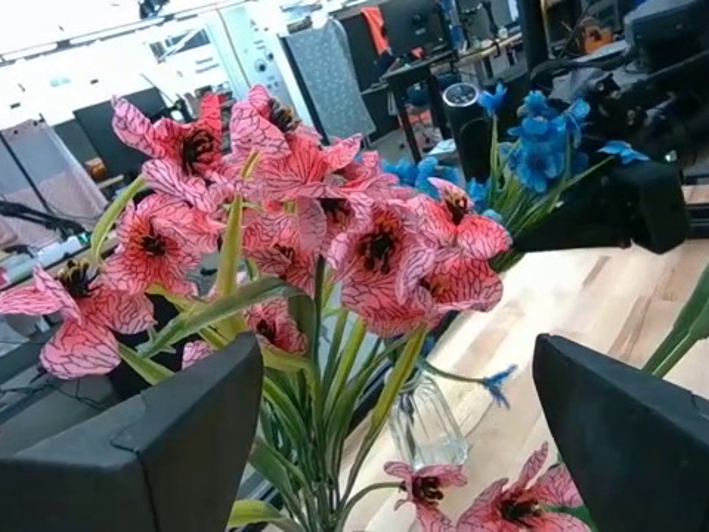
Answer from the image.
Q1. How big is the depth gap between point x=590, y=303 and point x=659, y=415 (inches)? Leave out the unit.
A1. 20.8

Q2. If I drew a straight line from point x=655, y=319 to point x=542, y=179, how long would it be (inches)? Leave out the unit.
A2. 12.8

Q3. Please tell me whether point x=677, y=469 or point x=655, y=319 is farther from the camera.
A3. point x=655, y=319

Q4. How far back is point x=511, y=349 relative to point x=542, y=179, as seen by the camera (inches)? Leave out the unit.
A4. 10.2

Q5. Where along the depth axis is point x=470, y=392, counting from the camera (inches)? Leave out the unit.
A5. 21.1

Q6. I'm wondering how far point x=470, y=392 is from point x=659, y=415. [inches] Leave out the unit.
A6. 19.4

